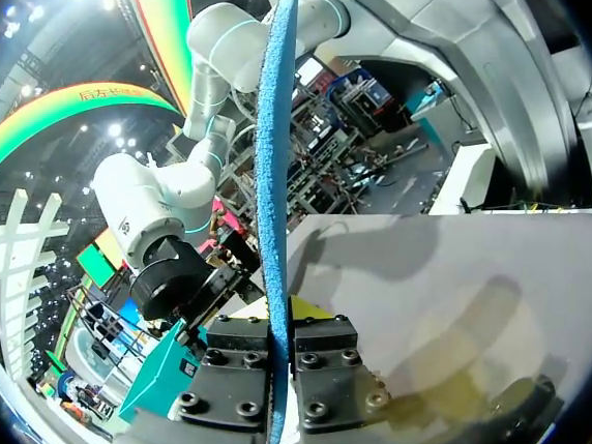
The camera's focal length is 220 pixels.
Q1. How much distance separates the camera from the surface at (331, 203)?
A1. 263.8cm

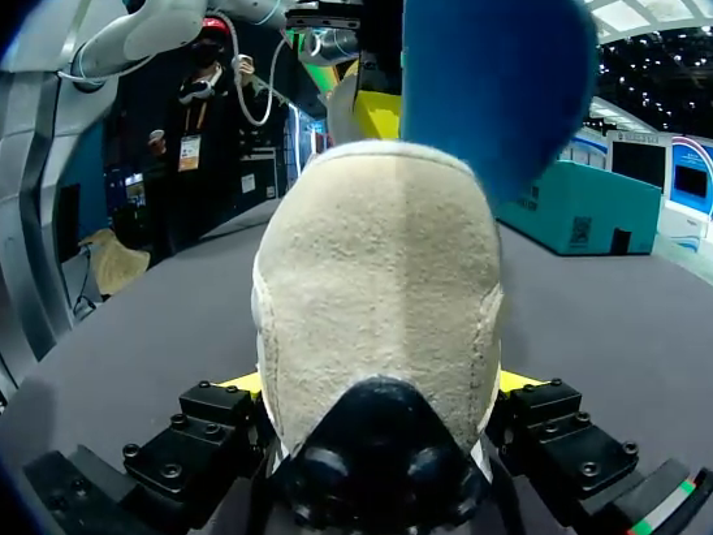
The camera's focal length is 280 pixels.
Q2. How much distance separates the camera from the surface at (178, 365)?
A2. 15.8cm

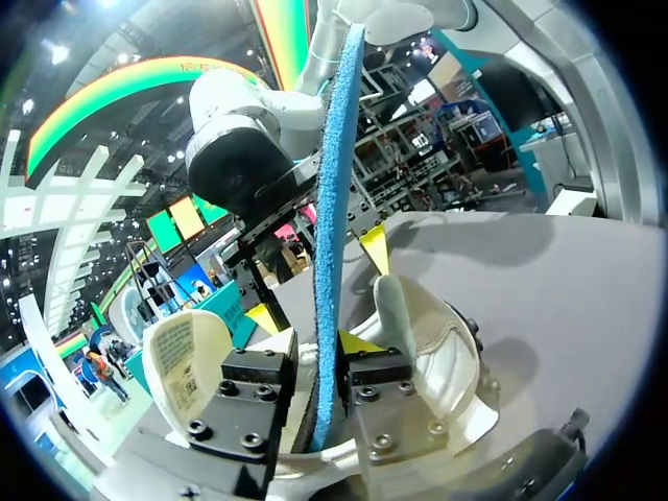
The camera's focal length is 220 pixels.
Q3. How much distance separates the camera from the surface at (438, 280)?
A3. 28.1cm

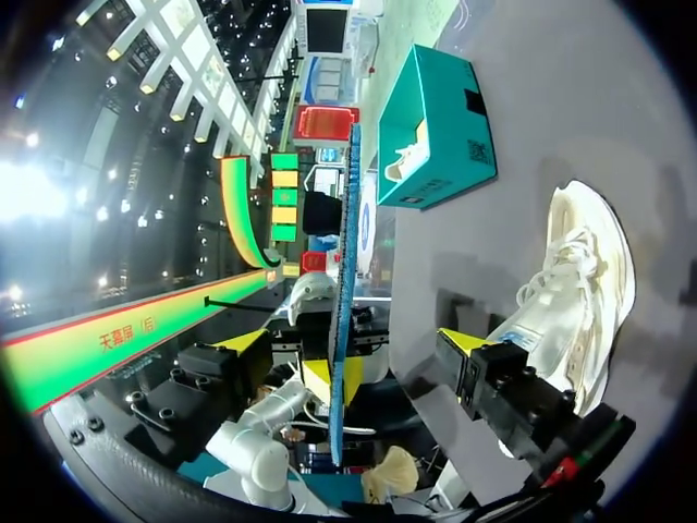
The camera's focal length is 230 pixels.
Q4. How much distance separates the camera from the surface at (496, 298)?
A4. 33.5cm

